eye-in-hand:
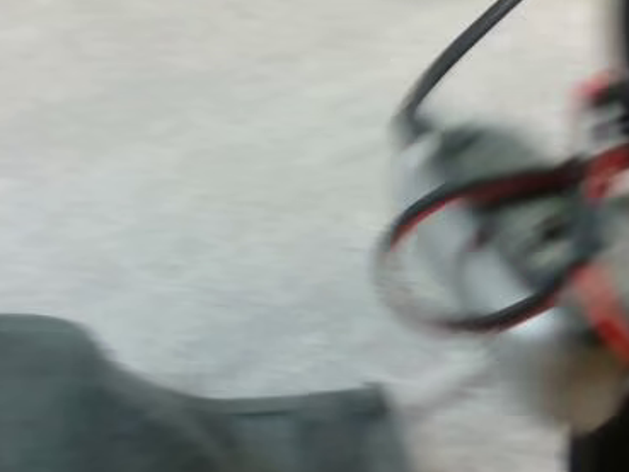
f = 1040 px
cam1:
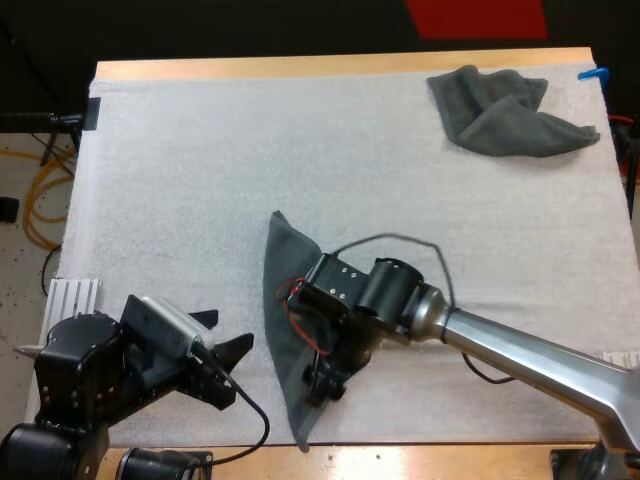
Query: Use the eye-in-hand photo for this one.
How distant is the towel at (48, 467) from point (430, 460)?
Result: 5.9 inches
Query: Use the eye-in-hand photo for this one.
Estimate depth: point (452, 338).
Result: 18.3 inches
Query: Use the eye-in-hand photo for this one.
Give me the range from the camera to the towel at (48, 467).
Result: 14.4 inches
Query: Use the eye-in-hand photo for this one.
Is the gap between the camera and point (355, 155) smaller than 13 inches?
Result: no
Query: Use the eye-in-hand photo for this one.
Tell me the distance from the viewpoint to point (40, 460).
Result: 14.4 inches
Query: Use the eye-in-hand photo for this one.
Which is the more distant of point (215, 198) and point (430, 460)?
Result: point (215, 198)
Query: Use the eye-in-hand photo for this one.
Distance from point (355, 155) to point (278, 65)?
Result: 2.9 inches
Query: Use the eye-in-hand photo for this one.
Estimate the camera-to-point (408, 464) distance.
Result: 16.3 inches
